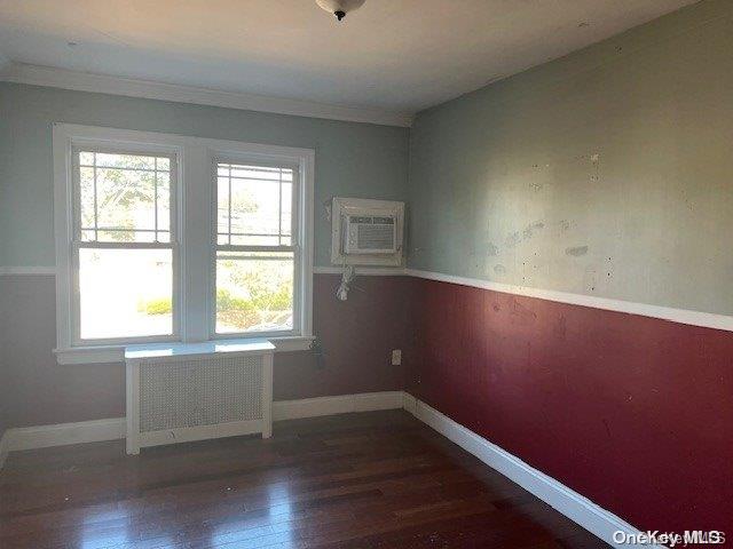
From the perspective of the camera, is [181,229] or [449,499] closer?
[449,499]

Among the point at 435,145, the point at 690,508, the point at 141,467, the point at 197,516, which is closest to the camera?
the point at 690,508

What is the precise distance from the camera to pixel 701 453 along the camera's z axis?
211cm

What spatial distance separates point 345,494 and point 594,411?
4.58ft

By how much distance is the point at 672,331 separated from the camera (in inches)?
86.7

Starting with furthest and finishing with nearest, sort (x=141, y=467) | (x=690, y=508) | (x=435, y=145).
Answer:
(x=435, y=145), (x=141, y=467), (x=690, y=508)

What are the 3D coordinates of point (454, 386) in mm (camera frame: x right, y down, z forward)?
(627, 800, 3703)

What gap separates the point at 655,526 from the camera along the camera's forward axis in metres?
2.29

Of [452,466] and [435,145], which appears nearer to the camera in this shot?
[452,466]

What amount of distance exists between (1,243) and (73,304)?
21.8 inches

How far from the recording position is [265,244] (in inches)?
154

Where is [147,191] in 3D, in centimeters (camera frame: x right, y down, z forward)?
(-151, -57, 356)

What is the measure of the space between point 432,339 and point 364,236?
3.15 ft

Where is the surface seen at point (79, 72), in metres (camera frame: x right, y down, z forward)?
(-1.79, -1.26, 3.23)

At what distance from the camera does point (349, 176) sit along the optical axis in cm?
407

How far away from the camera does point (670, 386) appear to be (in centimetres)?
222

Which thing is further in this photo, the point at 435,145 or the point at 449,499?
the point at 435,145

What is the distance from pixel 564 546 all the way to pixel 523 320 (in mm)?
1169

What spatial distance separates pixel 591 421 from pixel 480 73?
80.7 inches

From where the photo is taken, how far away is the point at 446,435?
12.3 ft

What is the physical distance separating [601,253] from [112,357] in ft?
10.1

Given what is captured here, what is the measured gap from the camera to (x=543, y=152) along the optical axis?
2.87 m

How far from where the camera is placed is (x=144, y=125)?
347 cm
